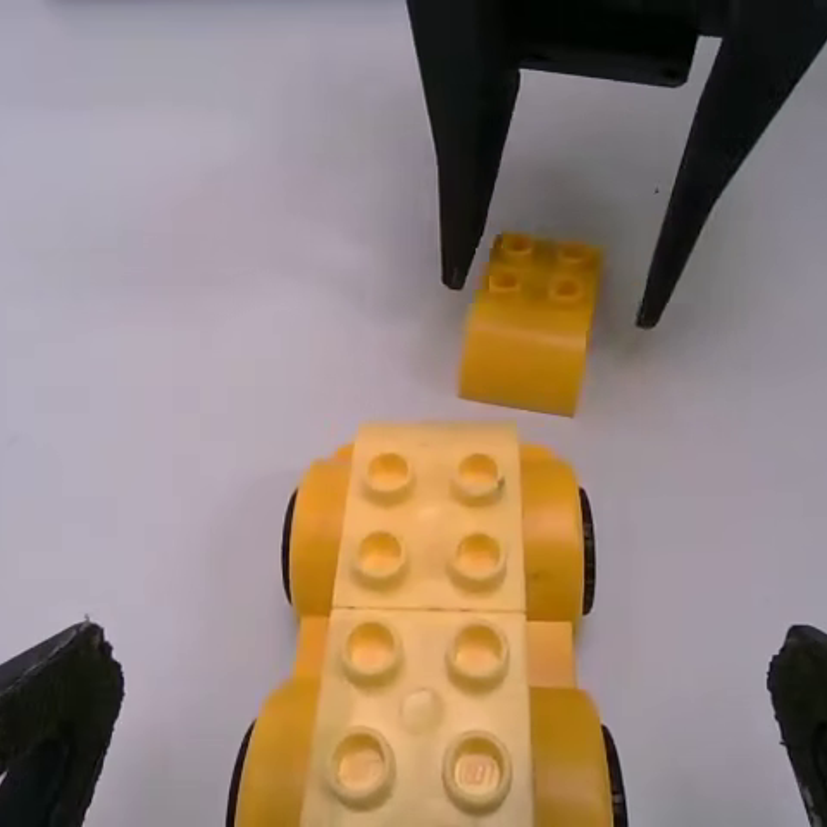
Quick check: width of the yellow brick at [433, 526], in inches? 1.2 in
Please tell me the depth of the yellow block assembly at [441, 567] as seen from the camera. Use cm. 11.4 cm
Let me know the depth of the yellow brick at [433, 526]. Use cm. 11.8 cm
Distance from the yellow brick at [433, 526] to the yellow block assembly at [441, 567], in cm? 0.8 cm
